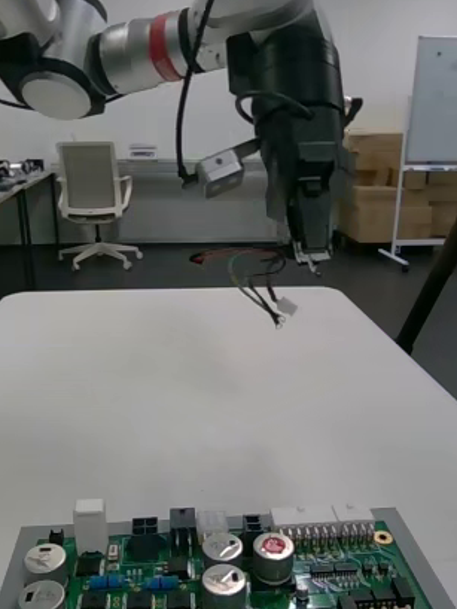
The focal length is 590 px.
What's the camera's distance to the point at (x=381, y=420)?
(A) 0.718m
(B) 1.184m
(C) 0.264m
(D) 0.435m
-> (A)
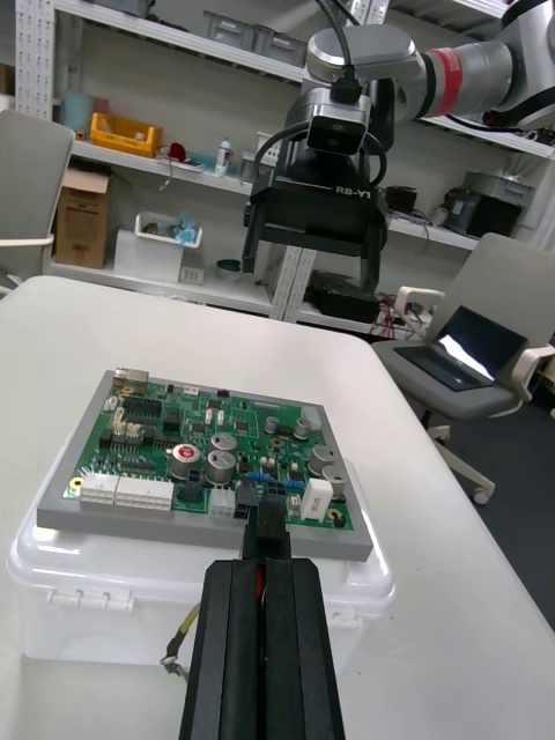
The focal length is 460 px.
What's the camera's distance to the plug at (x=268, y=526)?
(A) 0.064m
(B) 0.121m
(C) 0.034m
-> (B)
